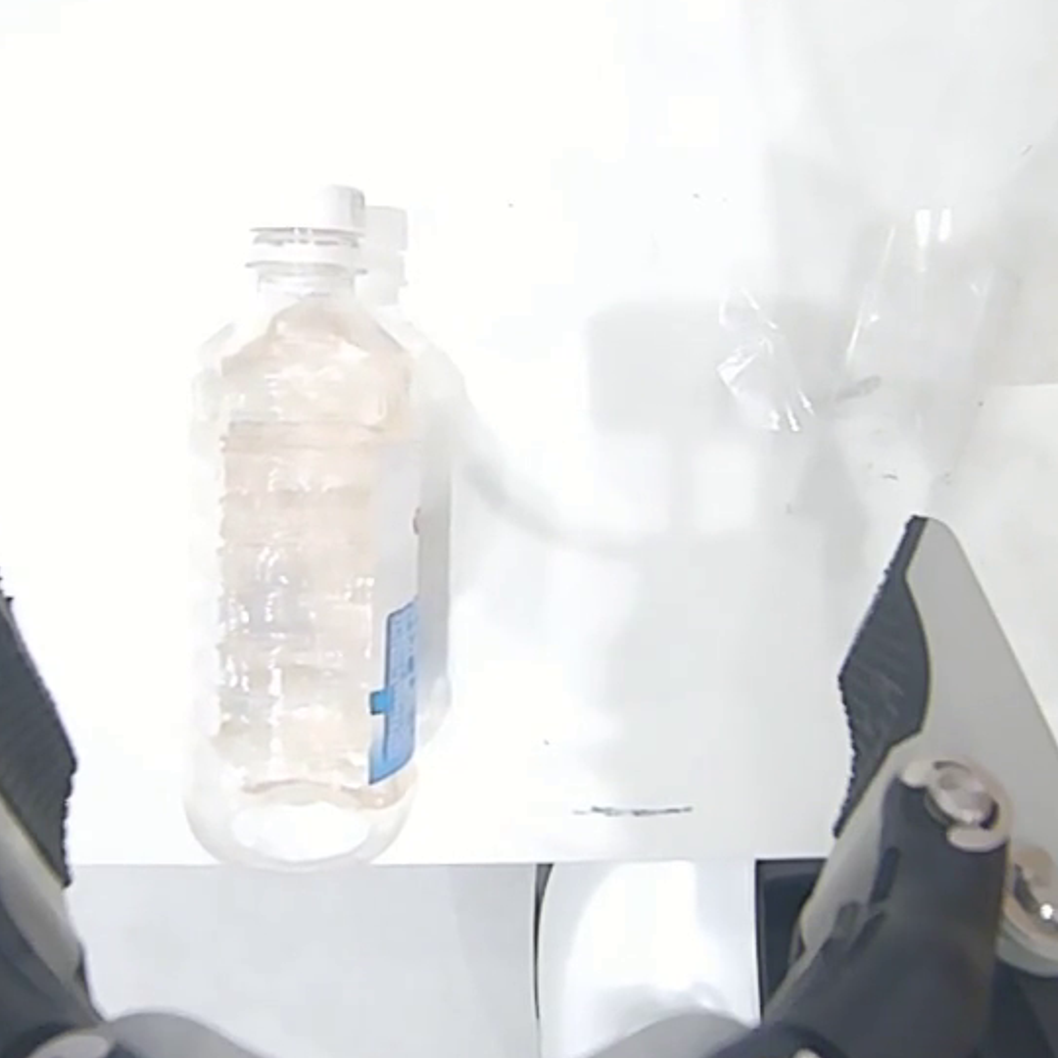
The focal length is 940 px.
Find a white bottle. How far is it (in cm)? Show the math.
Position in the image: (306, 396)
Endpoints: (301, 865), (311, 197)
Apparent size = √((311 - 301)² + (865 - 197)²) = 668 px
True size ≈ 17.6 cm
Distance = focal length · true size / apparent size = 940 · 17.6 / 668 = 24.8 cm
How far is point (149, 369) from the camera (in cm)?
29.2
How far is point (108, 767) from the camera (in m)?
0.32
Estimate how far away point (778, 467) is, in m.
0.28
